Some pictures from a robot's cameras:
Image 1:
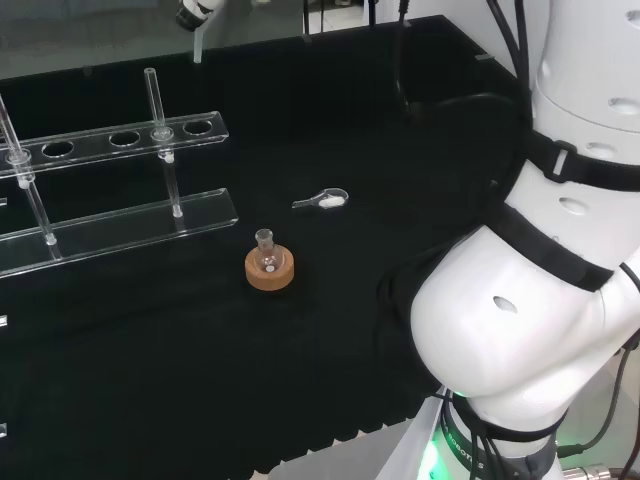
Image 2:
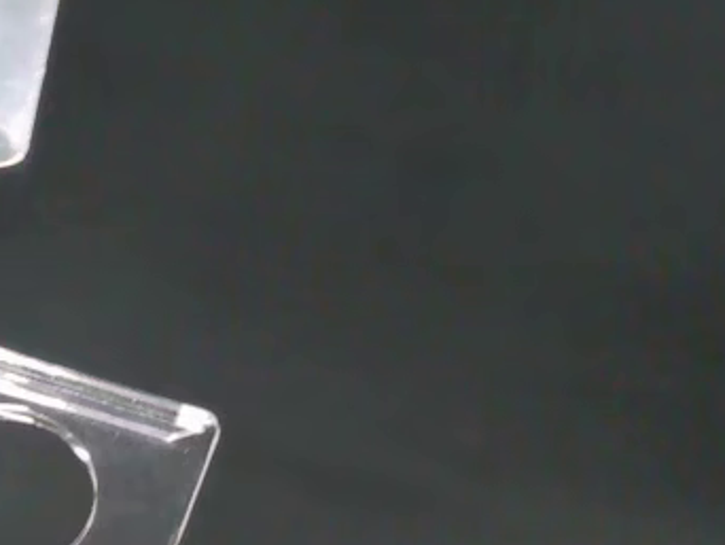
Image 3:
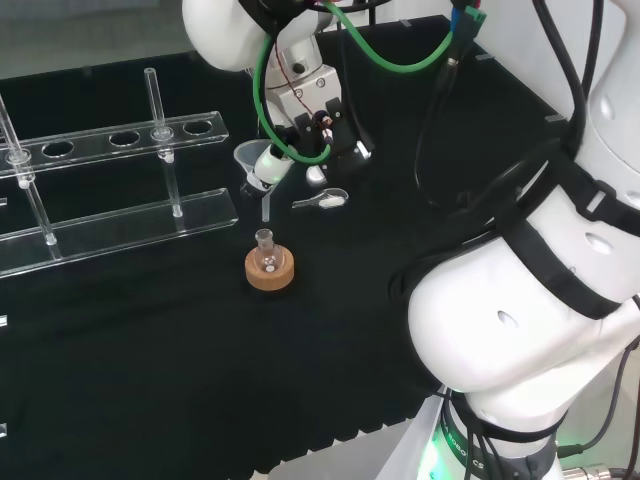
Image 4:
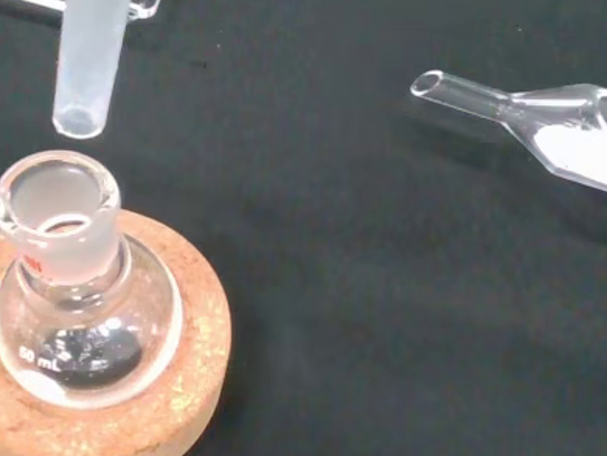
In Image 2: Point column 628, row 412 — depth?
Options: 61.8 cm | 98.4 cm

61.8 cm

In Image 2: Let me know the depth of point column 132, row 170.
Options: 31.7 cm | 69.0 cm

69.0 cm

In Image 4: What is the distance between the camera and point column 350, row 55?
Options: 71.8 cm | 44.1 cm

44.1 cm

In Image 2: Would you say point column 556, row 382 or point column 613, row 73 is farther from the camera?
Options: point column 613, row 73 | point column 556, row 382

point column 613, row 73

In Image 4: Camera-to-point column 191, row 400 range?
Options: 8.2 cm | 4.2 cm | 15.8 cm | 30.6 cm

30.6 cm

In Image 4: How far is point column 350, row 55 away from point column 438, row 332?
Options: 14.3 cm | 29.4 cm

14.3 cm

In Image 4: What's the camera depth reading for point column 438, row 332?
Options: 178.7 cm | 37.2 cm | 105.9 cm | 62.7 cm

37.2 cm

